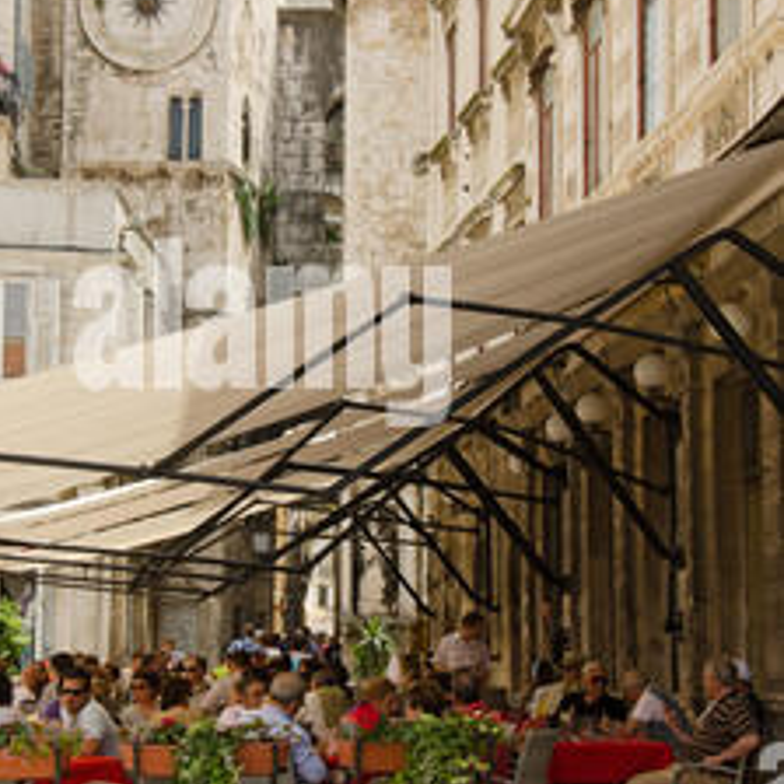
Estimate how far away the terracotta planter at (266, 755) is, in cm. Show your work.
Edge pixels: (238, 757), (289, 757)
Physical size: about 25.8 cm
Apparent size = 289 - 238 = 51 px
Focal length: about 2200 px
Depth = focal length * physical size / apparent size = 2200 * 25.8 / 51 = 1112.9 cm
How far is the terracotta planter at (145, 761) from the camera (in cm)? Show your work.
Edge pixels: (123, 761), (176, 761)
Physical size: about 27.0 cm
Apparent size = 176 - 123 = 53 px
Depth = focal length * physical size / apparent size = 2200 * 27.0 / 53 = 1120.8 cm
